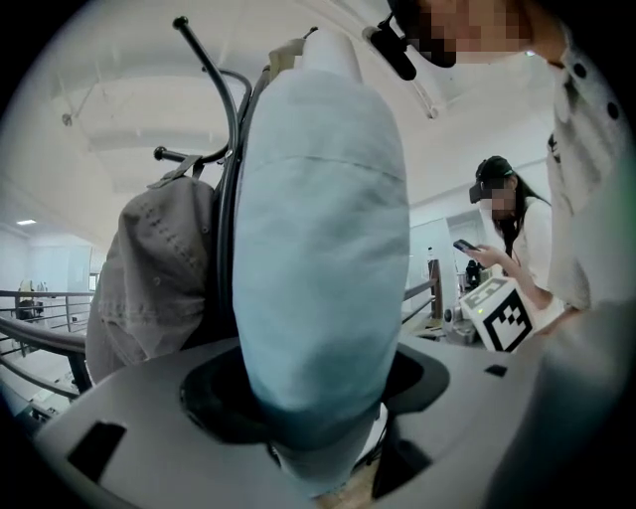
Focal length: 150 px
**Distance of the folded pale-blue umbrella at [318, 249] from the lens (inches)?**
2.0in

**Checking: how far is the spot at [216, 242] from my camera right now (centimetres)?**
13.0cm

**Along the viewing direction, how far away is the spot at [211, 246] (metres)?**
0.127m

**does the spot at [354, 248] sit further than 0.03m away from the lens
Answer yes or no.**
Yes

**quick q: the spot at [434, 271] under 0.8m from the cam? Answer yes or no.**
No

